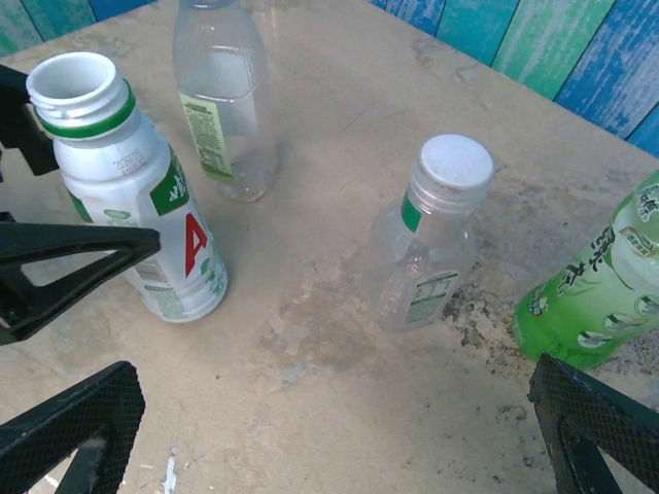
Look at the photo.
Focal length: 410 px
> In order to align with the white bottle at [129, 211], should the arm translate left or right?
For the white bottle at [129, 211], it's left.
> Estimate how far the green bottle at [595, 298] sits to the left or right of the gripper tips.
Estimate: 15.4 centimeters to the right.
> Moving forward 18 centimeters along where it's aimed, does the hand stay short of the white bottle at [129, 211]? Return a boolean.
False
> If I'm looking through this camera, how far away is the green bottle at [595, 298]?
About 23.6 centimeters.
